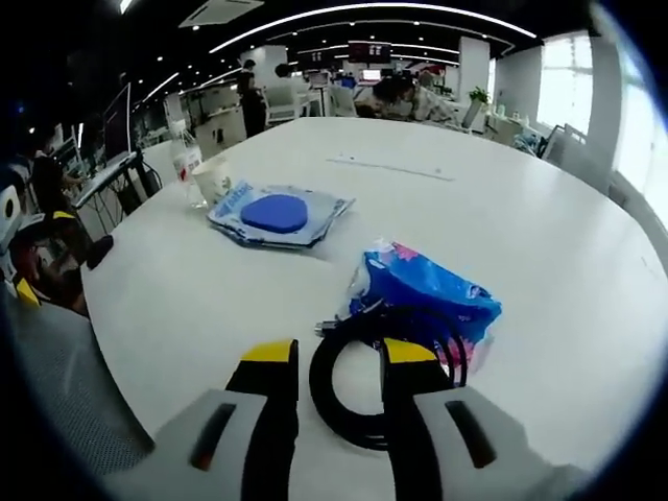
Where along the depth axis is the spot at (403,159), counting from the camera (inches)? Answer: 19.1 inches
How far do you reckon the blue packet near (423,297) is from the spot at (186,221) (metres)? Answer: 0.403 metres
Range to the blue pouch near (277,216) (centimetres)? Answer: 30.2 centimetres
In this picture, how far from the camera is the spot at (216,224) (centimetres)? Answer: 30.7 centimetres
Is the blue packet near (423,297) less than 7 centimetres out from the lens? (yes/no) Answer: no
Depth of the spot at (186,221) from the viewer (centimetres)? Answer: 34.0 centimetres
